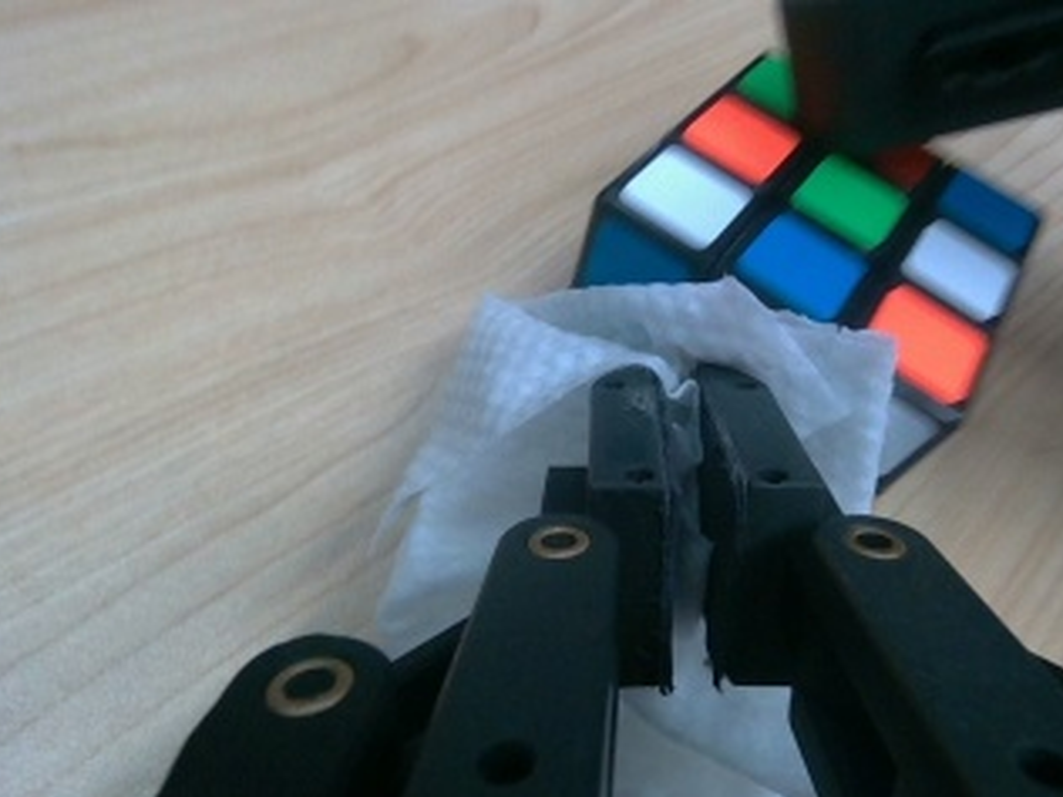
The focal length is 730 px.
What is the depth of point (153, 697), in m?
0.10
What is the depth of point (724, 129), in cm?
11.0
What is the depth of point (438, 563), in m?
0.10
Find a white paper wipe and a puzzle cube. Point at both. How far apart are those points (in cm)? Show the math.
White paper wipe: at (708, 751), depth ~ 8.5 cm
Puzzle cube: at (879, 243), depth ~ 10.7 cm
Gap across the image ~ 7.0 cm
Depth gap = 10.7 - 8.5 = 2.2 cm
Straight-line distance = sqrt(gap across the image**2 + depth gap**2) = sqrt(7.0**2 + 2.2**2) = 7.3 cm
